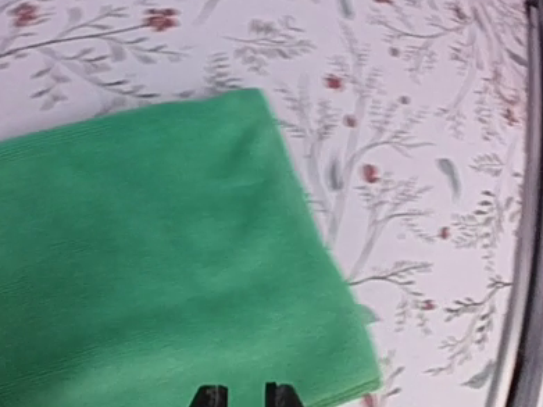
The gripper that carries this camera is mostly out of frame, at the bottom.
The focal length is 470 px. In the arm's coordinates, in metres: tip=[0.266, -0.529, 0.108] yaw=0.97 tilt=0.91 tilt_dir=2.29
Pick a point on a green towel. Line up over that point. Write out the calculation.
Green towel: pixel (25, 302)
Where the gripper would land: (179, 385)
Gap right in the picture ≈ -0.062 m
Gap up in the picture ≈ 0.027 m
Picture right, in the arm's axes = (cos(yaw), sin(yaw)) = (cos(0.97), sin(0.97)) = (0.565, 0.825)
Picture up, in the arm's axes = (-sin(yaw), cos(yaw)) = (-0.825, 0.565)
Move = gap right × picture right + gap up × picture up = -0.062 × (0.565, 0.825) + 0.027 × (-0.825, 0.565) = (-0.057, -0.036) m
Target = tip + move = (0.266, -0.529) + (-0.057, -0.036) = (0.209, -0.565) m
Distance to move = √((-0.057)² + (-0.036)²) = 0.067 m
Lined up before the move (within 0.02 m)? 0.067 ≥ 0.02, so no
